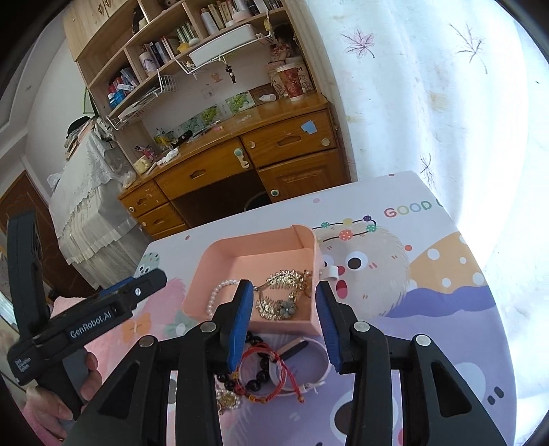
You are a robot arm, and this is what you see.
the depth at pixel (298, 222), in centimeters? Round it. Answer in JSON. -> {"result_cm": 35}
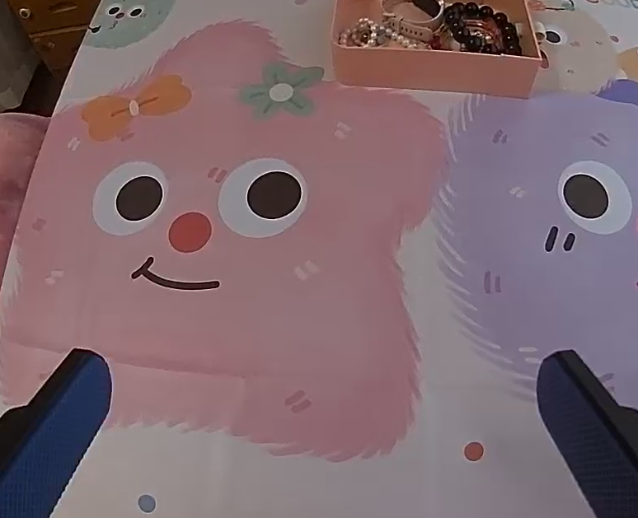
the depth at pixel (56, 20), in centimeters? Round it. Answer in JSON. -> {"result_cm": 112}
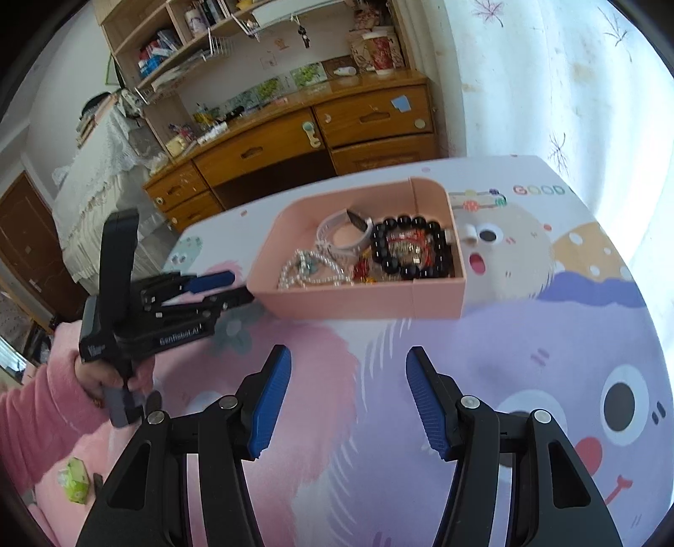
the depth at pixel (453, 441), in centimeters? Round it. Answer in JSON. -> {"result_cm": 6}
